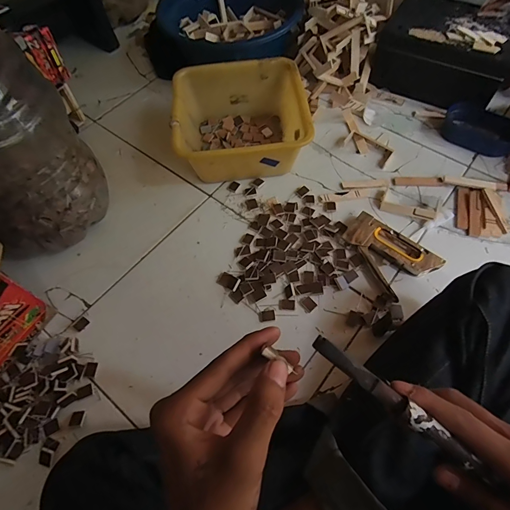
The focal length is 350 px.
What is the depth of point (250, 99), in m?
0.68
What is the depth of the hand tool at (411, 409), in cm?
23.7
